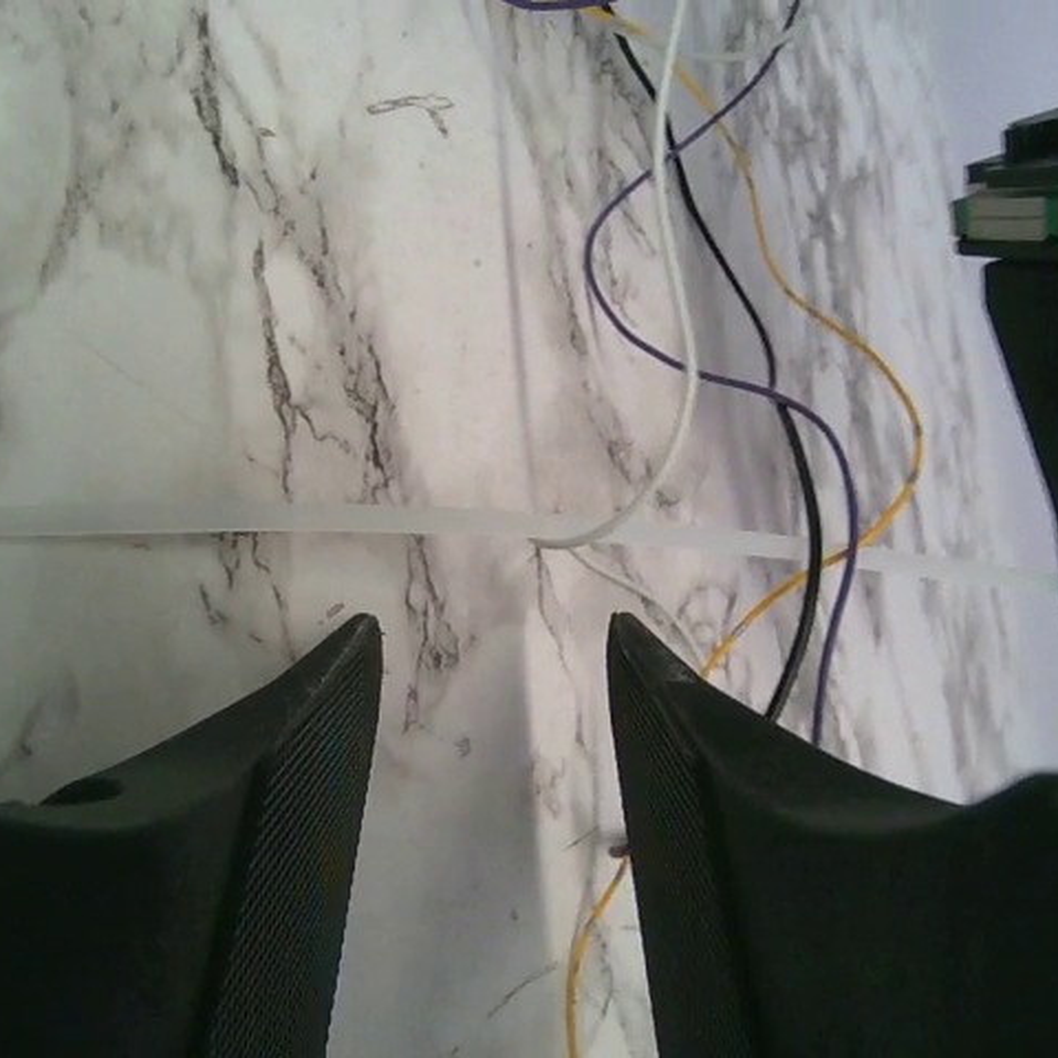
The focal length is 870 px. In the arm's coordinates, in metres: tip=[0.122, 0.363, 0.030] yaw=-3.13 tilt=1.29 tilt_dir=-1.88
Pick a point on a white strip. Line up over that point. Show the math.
White strip: at (219, 516)
Where the gripper would land: (399, 649)
Error right in the picture ~ -0.040 m
Error up in the picture ~ 0.017 m
Picture right, in the arm's axes = (cos(yaw), sin(yaw)) = (cos(-3.13), sin(-3.13)) = (-1.000, -0.012)
Picture up, in the arm's axes = (-sin(yaw), cos(yaw)) = (0.012, -1.000)
Move = error right * picture right + error up * picture up = -0.040 * (-1.000, -0.012) + 0.017 * (0.012, -1.000) = (0.040, -0.017) m
New position = tip + move = (0.122, 0.363) + (0.040, -0.017) = (0.162, 0.346) m
Length of the move = sqrt(0.040**2 + (-0.017)**2) = 0.043 m
Lined up before the move (within 0.02 m)? 0.043 >= 0.02, so no
